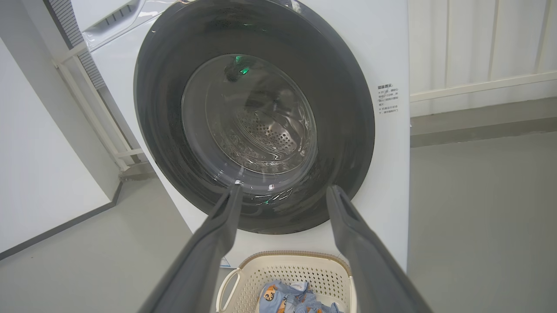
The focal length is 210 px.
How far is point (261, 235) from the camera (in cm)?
58.1
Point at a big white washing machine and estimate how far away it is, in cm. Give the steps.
Position in the image: (258, 84)
Edges: (134, 134), (408, 134)
Size in the image = 408 - 134 = 274 px
Real size ~ 59.0 cm
Distance from the camera = focal length * real size / size in the image = 210 * 59.0 / 274 = 45.2 cm
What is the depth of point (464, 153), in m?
0.949
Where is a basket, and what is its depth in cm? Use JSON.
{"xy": [290, 266], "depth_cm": 57.7}
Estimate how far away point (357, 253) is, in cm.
7.2
